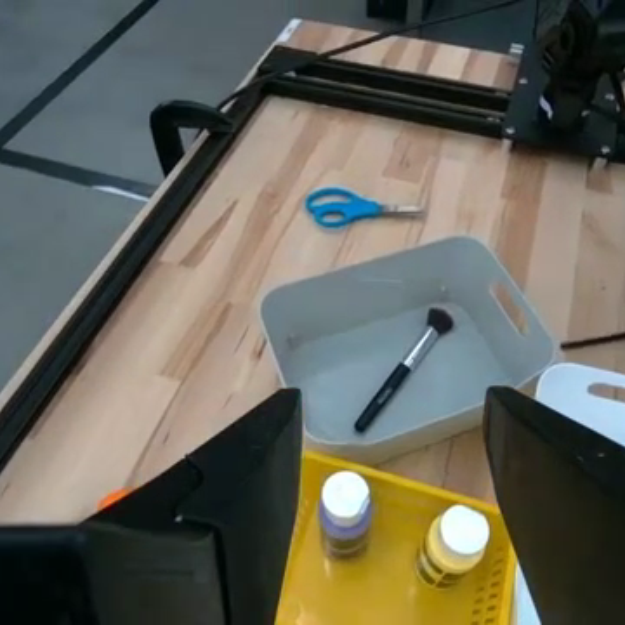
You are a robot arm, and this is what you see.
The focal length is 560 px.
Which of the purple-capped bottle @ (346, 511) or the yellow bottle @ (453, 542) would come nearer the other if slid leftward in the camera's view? The yellow bottle
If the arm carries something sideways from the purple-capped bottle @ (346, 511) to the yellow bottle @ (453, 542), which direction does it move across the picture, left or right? Right
